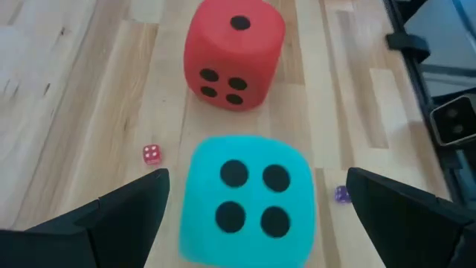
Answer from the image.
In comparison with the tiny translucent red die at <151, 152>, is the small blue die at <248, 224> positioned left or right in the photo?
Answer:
right
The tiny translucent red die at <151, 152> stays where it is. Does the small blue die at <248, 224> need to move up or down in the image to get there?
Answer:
up
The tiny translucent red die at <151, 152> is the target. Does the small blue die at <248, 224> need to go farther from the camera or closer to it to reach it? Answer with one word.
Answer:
farther
